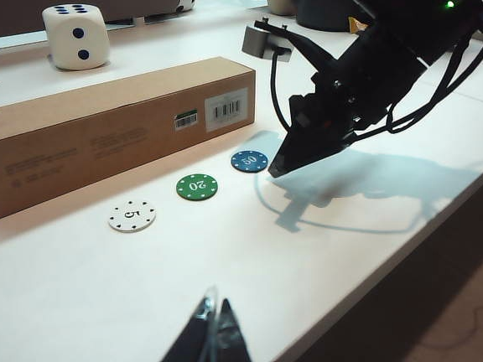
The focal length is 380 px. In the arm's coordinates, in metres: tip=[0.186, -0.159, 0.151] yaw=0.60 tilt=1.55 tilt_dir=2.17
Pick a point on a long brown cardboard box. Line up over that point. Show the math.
Long brown cardboard box: pixel (44, 147)
Where the gripper would land: below the image
Error right in the image ≈ -0.163 m
Error up in the image ≈ 0.210 m
Image right, in the arm's axes = (cos(yaw), sin(yaw)) = (cos(0.60), sin(0.60)) = (0.825, 0.565)
Image up, in the arm's axes = (-sin(yaw), cos(yaw)) = (-0.565, 0.825)
Move = error right × image right + error up × image up = -0.163 × (0.825, 0.565) + 0.210 × (-0.565, 0.825) = (-0.253, 0.081) m
Target = tip + move = (0.186, -0.159) + (-0.253, 0.081) = (-0.067, -0.078) m
Distance to move = √((-0.253)² + 0.081²) = 0.266 m
Lined up to begin with (within 0.02 m)? 0.266 ≥ 0.02, so no
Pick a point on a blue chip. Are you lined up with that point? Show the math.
Blue chip: pixel (246, 161)
Where the gripper would land: below the image
Error right in the image ≈ -0.001 m
Error up in the image ≈ 0.275 m
Image right, in the arm's axes = (cos(yaw), sin(yaw)) = (cos(0.60), sin(0.60)) = (0.825, 0.565)
Image up, in the arm's axes = (-sin(yaw), cos(yaw)) = (-0.565, 0.825)
Move = error right × image right + error up × image up = -0.001 × (0.825, 0.565) + 0.275 × (-0.565, 0.825) = (-0.156, 0.226) m
Target = tip + move = (0.186, -0.159) + (-0.156, 0.226) = (0.030, 0.067) m
Distance to move = √((-0.156)² + 0.226²) = 0.275 m
Lined up (within 0.02 m)? 0.275 ≥ 0.02, so no
